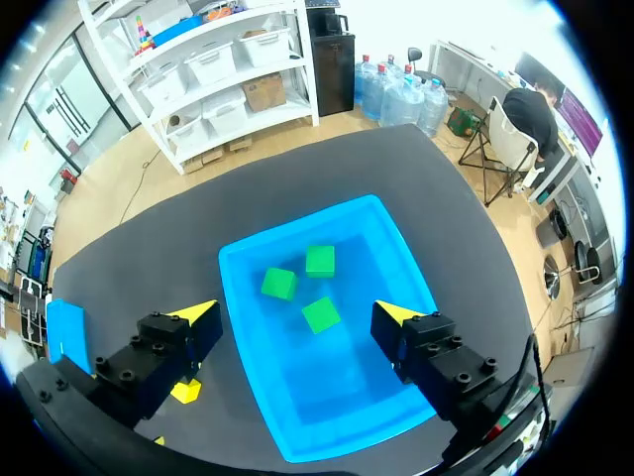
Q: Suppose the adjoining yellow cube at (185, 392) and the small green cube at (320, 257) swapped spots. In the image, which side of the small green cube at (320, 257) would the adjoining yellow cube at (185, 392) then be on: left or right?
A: right
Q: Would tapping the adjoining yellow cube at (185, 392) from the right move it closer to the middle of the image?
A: no
